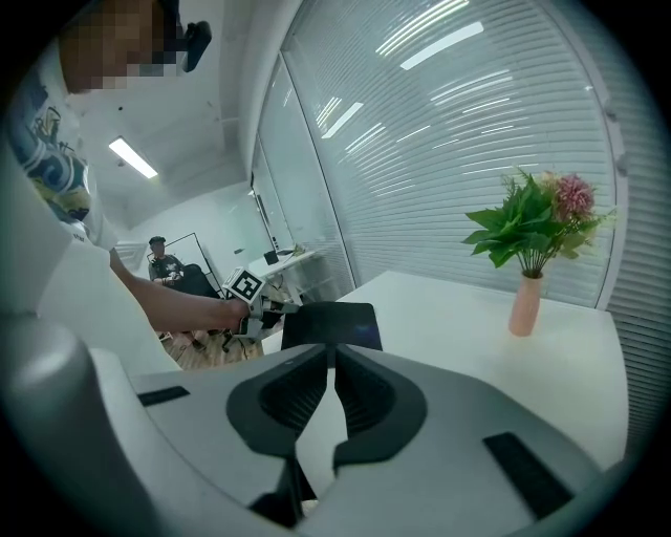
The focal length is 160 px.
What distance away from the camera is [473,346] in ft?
0.800

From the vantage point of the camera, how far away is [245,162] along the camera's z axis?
9.410ft

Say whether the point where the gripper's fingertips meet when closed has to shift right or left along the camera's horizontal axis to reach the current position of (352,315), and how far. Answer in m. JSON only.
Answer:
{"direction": "right", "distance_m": 0.064}

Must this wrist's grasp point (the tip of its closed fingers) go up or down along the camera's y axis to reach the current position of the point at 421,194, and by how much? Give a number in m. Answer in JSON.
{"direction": "up", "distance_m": 0.292}

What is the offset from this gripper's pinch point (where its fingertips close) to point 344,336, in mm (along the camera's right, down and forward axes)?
(35, 146, 309)

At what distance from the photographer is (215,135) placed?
7.750ft

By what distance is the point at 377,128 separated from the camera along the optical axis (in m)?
0.477

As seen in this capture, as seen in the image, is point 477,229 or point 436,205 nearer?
point 477,229

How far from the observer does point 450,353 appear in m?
0.256

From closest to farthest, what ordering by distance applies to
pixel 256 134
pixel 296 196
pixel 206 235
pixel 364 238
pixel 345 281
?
1. pixel 364 238
2. pixel 345 281
3. pixel 296 196
4. pixel 256 134
5. pixel 206 235

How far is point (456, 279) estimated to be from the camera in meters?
0.479

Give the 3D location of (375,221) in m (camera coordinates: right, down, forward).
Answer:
(0.194, -0.200, 0.713)

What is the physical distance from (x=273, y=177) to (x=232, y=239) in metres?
2.425

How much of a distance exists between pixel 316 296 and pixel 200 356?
6.297 feet

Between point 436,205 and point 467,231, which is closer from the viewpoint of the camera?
point 467,231

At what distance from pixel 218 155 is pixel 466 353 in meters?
5.188

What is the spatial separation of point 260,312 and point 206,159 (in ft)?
15.784

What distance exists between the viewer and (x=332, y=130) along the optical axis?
658 millimetres

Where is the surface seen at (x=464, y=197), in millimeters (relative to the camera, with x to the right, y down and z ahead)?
(378, -194, 360)

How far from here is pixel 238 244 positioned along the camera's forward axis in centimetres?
348.7

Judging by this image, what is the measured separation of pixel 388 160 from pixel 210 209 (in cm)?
419.1

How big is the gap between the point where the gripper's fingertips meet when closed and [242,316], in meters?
0.316

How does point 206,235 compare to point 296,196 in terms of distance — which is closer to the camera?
point 296,196

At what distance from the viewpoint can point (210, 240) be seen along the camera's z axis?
3148 mm

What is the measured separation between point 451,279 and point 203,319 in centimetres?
76.3

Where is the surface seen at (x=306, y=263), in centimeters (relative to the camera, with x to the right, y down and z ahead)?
(-32.9, -0.9, 184.9)

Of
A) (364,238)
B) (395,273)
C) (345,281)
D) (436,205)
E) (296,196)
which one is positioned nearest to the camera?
(436,205)
